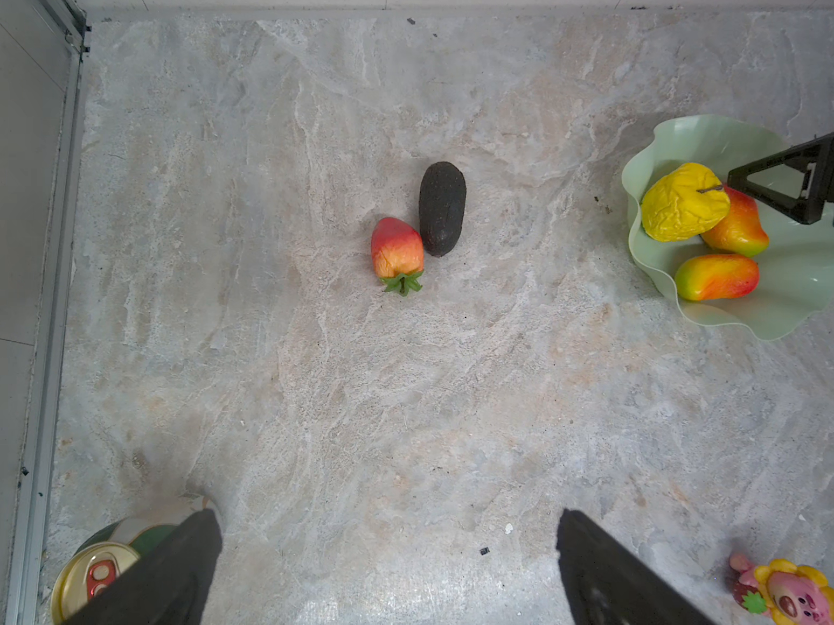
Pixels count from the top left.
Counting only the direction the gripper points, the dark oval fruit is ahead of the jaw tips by 32.1 centimeters.
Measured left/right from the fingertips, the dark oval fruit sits 5.6 centimeters right.
